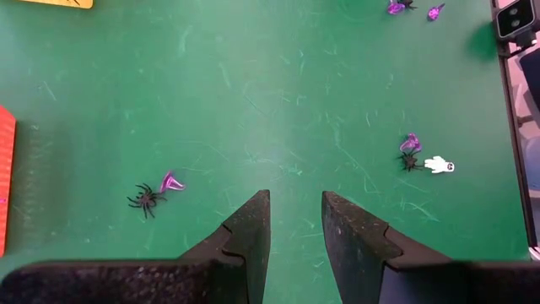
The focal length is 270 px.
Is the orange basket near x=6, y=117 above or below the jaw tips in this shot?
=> above
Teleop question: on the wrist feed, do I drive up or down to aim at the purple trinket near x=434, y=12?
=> up
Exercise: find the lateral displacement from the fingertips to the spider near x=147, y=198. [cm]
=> 13.2cm to the left
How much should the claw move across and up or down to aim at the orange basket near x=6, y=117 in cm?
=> 24.4cm to the left, 0.5cm up
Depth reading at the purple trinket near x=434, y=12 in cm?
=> 38.1cm
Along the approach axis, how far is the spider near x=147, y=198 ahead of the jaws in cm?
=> 13.7cm
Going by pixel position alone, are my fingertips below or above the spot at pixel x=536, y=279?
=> above
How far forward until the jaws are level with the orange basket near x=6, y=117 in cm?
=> 13.7cm
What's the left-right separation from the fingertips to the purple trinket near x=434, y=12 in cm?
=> 21.7cm to the right
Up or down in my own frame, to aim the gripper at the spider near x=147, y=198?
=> down
